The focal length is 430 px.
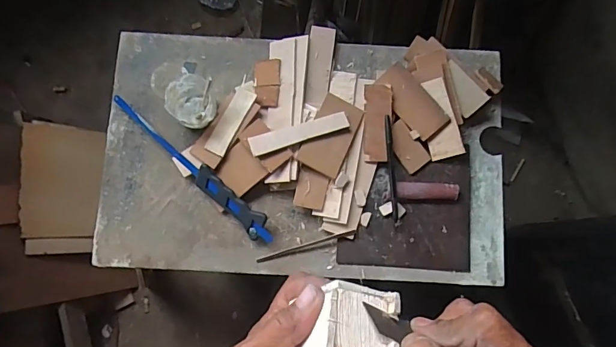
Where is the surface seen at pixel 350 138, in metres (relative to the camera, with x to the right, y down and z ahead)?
(0.060, -0.048, 0.609)

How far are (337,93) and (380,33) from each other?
474mm

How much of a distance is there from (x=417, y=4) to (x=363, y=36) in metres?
0.15

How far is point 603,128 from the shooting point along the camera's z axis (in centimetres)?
102.2

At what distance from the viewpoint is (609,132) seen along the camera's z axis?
3.320 ft

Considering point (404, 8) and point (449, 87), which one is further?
point (404, 8)

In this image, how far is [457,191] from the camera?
1.980 feet

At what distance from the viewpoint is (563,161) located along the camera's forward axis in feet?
3.71

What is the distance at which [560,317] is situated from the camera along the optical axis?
912 millimetres

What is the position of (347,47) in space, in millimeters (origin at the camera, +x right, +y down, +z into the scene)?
(59, -191, 655)

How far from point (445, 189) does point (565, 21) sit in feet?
2.35

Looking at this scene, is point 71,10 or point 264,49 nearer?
point 264,49

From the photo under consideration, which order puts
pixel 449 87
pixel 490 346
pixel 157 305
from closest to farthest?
pixel 490 346 → pixel 449 87 → pixel 157 305

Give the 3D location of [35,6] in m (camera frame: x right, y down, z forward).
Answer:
(-0.776, -0.474, 1.234)

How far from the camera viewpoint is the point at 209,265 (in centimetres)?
60.0

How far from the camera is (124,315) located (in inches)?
44.56

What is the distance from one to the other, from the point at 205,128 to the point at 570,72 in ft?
2.98

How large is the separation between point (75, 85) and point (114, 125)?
71.8 centimetres

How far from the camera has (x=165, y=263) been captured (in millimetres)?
603

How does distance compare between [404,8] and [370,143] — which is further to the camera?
[404,8]

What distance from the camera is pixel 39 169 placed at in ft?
3.13

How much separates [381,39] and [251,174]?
608mm

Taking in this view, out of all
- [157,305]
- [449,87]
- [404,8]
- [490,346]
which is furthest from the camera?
[157,305]
